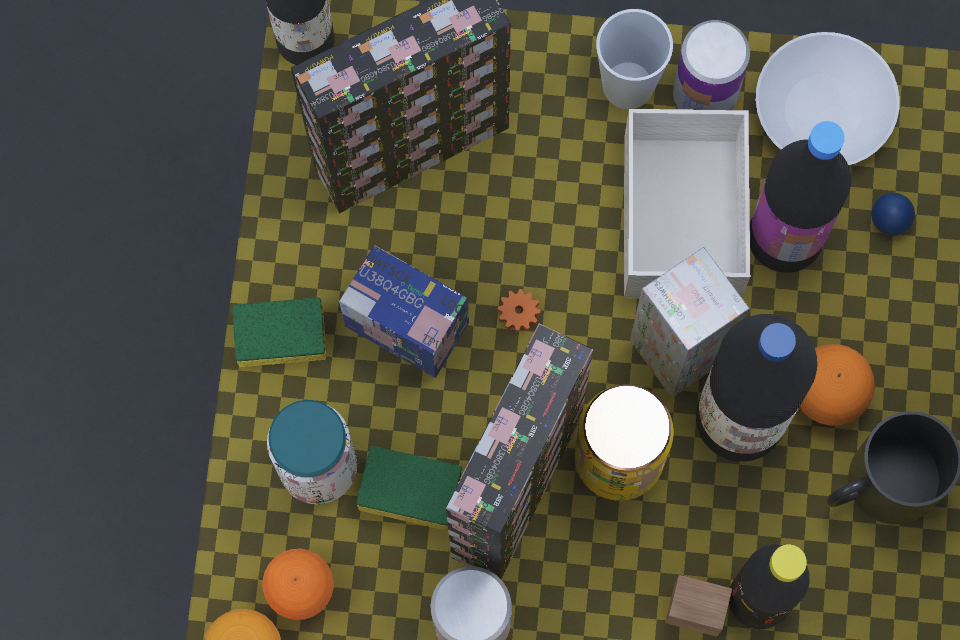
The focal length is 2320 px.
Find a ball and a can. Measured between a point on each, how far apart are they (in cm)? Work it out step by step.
Ball: at (893, 214), depth: about 228.0 cm
Can: at (711, 67), depth: about 223.4 cm
Gap across the image: about 23.1 cm
Depth gap = 228.0 - 223.4 = 4.6 cm
Distance = sqrt(gap across the image^2 + depth gap^2) = sqrt(23.1^2 + 4.6^2) = 23.6 cm
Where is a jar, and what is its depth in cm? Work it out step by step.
Location: (623, 442)
Opposite edges: (578, 431), (668, 453)
Span in pixels = sqrt((668 - 578)^2 + (453 - 431)^2) = 93 px
Physical span: about 8.5 cm
Depth = focal length * physical span / span in pixels = 2320 * 8.5 / 93 = 212.0 cm
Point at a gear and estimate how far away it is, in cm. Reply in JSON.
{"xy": [522, 304], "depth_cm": 229.0}
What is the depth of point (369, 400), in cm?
227.8
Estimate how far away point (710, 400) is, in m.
2.14
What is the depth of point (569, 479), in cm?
225.7
